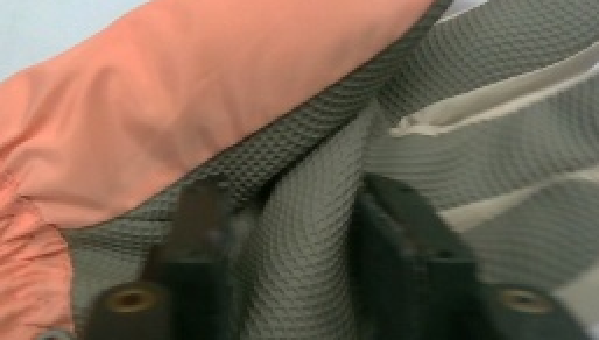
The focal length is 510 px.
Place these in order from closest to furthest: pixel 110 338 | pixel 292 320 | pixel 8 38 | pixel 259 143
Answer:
pixel 110 338, pixel 292 320, pixel 259 143, pixel 8 38

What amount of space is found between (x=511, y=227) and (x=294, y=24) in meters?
0.061

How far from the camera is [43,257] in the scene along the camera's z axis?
0.118 metres

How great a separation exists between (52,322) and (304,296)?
58mm

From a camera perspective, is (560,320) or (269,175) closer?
(560,320)

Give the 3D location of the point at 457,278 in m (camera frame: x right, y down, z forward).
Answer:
(0.022, 0.015, 0.074)

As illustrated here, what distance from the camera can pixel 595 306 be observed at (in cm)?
9.8

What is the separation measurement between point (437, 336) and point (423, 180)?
50 mm

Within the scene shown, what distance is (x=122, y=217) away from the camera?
115 mm

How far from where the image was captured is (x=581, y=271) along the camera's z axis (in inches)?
3.77

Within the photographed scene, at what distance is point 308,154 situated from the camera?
0.390ft

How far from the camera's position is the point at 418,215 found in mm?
88

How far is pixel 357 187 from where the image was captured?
10.9 cm

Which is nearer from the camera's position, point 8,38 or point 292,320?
point 292,320

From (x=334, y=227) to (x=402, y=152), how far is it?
0.115 ft

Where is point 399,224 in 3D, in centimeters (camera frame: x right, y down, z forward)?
(1.6, 0.9, 8.6)

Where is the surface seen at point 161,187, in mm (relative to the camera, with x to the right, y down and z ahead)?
(-32, 4, 115)

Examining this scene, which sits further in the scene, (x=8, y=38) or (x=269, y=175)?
(x=8, y=38)

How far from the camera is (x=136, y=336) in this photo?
6.1cm

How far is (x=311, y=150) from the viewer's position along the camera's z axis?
120mm

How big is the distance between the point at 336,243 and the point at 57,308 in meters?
0.064

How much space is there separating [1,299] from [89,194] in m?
0.031

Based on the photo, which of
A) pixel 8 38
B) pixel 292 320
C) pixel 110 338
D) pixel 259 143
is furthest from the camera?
pixel 8 38
